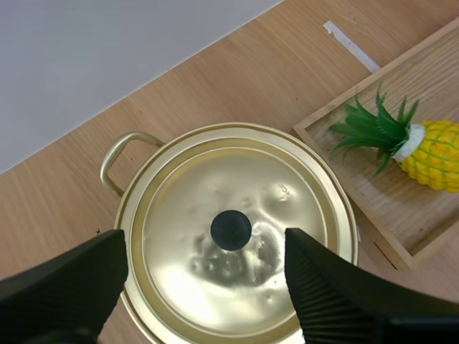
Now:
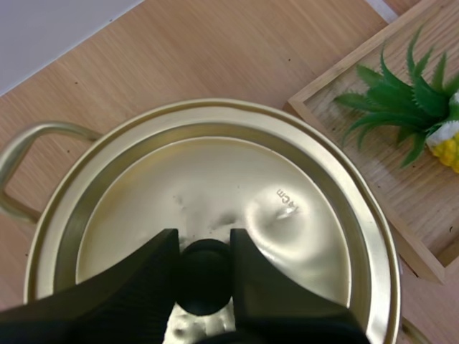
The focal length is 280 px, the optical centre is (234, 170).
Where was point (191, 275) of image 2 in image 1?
[220, 224]
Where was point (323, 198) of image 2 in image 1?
[310, 190]
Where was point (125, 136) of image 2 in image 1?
[180, 144]
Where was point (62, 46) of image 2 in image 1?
[133, 87]
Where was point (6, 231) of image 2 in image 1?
[84, 214]
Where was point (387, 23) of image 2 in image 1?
[371, 73]
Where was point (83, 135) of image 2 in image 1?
[153, 142]
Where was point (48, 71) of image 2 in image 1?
[122, 103]
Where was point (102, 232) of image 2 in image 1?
[161, 205]
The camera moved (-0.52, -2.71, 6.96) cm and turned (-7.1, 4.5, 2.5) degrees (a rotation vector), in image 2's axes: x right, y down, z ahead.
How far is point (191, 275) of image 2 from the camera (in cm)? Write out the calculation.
In image 1: (220, 224)
Lens distortion: small
Corrected for the turn = (220, 224) rotated by (7.1, -4.5, -2.5) degrees = (200, 190)
Disparity in y = 190 - 275 = -85 px
Pixels from centre = 190 - 170 = 20 px
Depth = (focal length × move down - pixels from centre × move ahead) / disparity = (280 × (-2.71) - 20 × 6.96) / (-85) = (-758.8 - 139.2) / (-85) = -898 / (-85) = 10.6 cm
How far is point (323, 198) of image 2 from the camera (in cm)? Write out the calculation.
In image 1: (310, 190)
Lens distortion: small
Corrected for the turn = (310, 190) rotated by (7.1, -4.5, -2.5) degrees = (287, 152)
Disparity in y = 152 - 198 = -46 px
Pixels from centre = 152 - 170 = -18 px
Depth = (focal length × move down - pixels from centre × move ahead) / disparity = (280 × (-2.71) - (-18) × 6.96) / (-46) = (-758.8 - (-125.28)) / (-46) = -633.52 / (-46) = 13.8 cm
